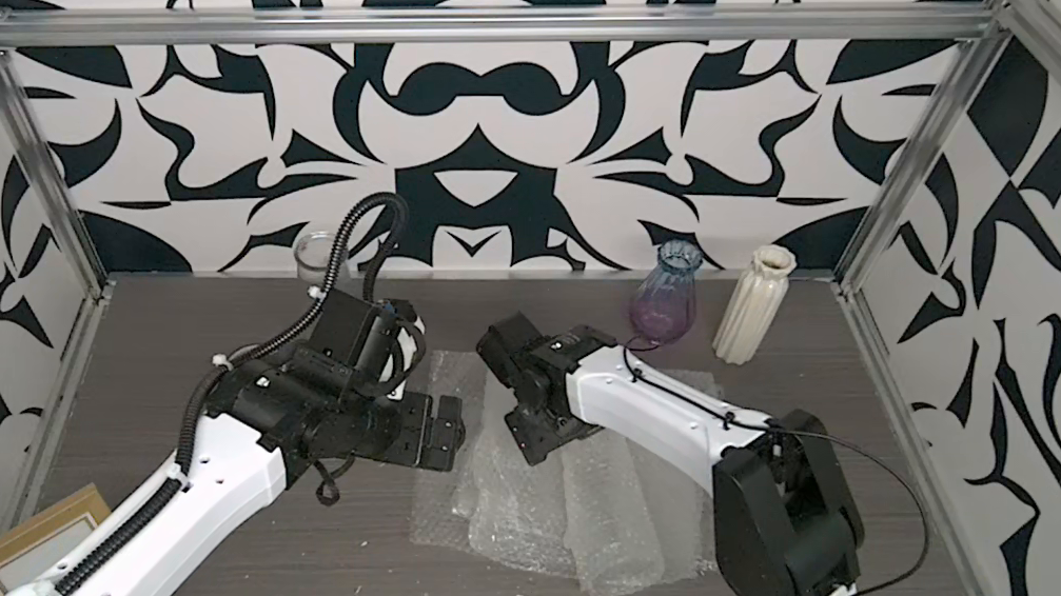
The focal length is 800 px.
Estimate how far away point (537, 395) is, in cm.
73.4
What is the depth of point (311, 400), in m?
0.55
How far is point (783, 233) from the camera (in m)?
1.22
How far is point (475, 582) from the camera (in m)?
0.93
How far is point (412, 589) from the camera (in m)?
0.92
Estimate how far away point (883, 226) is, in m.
1.17
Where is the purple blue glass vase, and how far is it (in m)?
(668, 295), 1.073 m
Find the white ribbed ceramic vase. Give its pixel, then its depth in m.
(760, 295), 1.018 m
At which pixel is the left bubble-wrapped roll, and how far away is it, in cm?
(605, 538), 86.5 cm
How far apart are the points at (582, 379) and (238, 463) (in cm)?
31.9
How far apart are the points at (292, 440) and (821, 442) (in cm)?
37.7
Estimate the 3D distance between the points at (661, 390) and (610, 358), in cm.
7.2
